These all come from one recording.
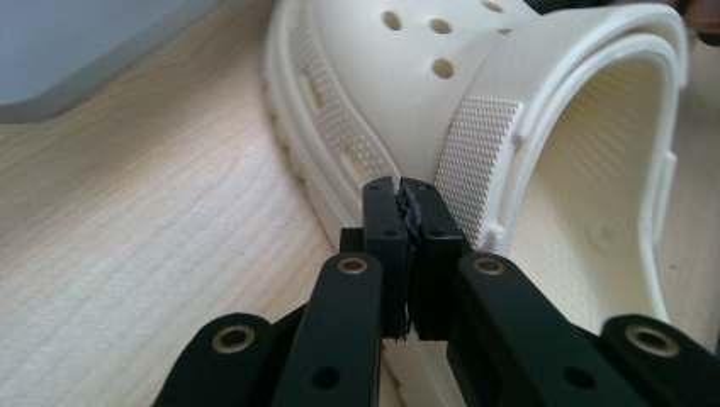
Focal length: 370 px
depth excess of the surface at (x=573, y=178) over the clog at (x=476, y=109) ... 78 mm
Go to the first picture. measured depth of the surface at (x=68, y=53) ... 138 mm
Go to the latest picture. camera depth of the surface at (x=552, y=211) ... 185 mm
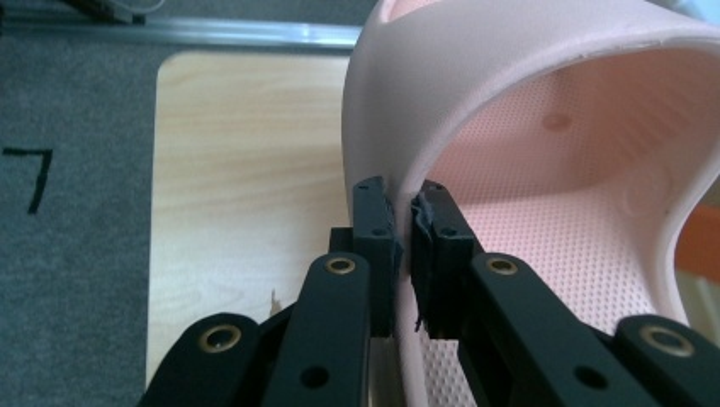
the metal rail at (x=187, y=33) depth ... 1089 mm
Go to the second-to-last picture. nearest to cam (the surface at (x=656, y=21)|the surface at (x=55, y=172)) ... the surface at (x=656, y=21)
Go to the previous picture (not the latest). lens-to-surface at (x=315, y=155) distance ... 142 mm
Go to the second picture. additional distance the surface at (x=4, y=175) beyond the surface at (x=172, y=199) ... 593 mm
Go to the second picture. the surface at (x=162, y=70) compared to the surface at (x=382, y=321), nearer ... the surface at (x=382, y=321)
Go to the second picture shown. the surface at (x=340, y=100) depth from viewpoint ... 309 mm
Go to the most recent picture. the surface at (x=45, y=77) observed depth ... 948 mm
